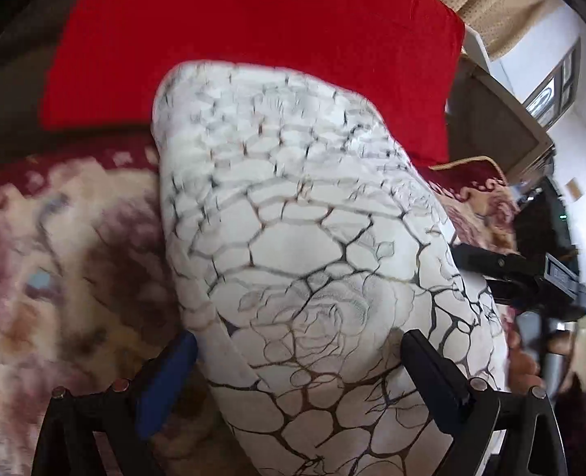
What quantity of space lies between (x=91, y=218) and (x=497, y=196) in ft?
2.791

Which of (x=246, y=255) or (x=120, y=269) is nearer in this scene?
(x=246, y=255)

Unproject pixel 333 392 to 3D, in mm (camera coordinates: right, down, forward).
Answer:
(17, 66, 92)

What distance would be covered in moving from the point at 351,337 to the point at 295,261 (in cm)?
4.4

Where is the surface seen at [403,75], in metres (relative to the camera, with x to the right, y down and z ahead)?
(0.237, -0.364, 0.429)

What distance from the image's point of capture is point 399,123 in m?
0.499

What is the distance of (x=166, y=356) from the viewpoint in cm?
8.5

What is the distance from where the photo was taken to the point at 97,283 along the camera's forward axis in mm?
157

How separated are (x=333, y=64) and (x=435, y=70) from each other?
345mm

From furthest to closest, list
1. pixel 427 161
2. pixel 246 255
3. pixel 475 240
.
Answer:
pixel 427 161
pixel 475 240
pixel 246 255

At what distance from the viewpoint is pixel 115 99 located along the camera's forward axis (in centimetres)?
22.0

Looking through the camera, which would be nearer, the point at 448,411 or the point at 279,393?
the point at 448,411

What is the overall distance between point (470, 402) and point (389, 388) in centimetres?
4.5

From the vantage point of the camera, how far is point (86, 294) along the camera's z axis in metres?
0.147

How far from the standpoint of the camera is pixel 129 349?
144 millimetres

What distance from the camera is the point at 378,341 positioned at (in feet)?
0.334

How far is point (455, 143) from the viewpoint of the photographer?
723 millimetres

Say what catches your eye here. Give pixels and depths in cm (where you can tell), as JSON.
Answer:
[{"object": "floral blanket", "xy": [53, 246]}, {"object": "red cushion", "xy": [256, 49], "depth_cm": 28.0}, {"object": "white cloth", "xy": [298, 224]}]
